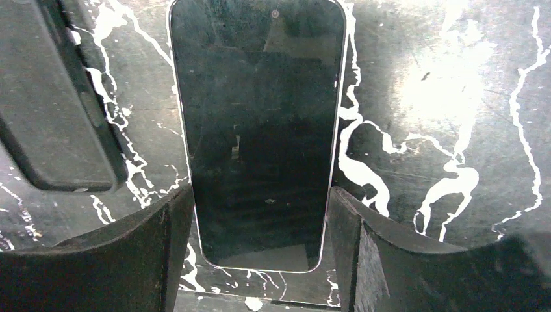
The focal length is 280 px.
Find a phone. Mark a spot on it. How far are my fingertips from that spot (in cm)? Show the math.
Where the fingertips would meet: at (261, 192), depth ≈ 14.9 cm
Phone: at (257, 49), depth ≈ 11.4 cm
Ahead = object depth - fingertip depth = 11.4 - 14.9 = -3.5 cm
Right of the fingertips ≈ 0.0 cm
Down from the fingertips ≈ -6.2 cm
Straight-line distance = sqrt(ahead^2 + right^2 + down^2) = sqrt((-3.5)^2 + 0.0^2 + (-6.2)^2) = 7.1 cm
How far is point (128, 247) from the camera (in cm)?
7.9
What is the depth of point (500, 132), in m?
0.12
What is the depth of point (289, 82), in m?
0.12
